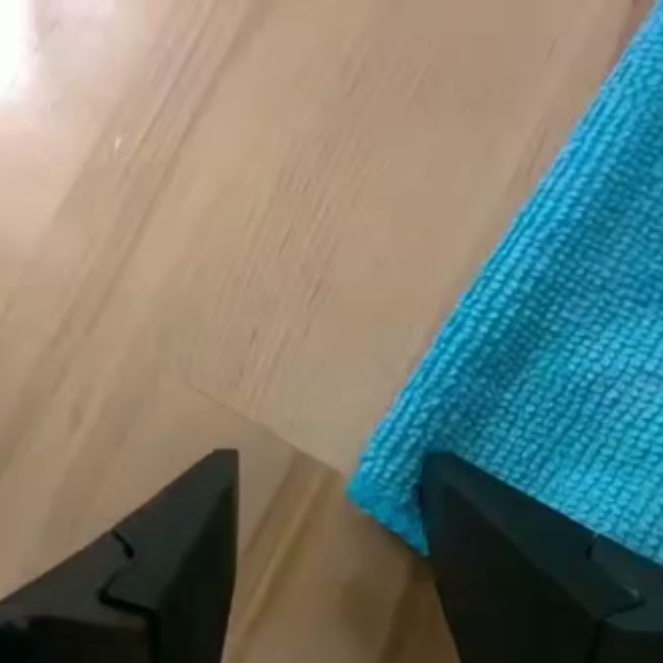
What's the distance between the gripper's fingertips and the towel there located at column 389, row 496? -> 0.3 in
